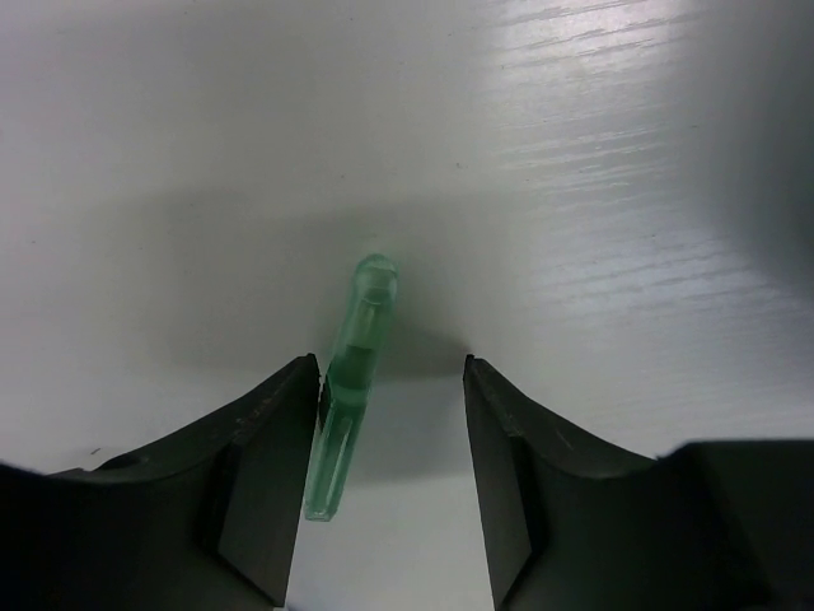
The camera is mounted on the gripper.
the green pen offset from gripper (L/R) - 1.1 cm to the left
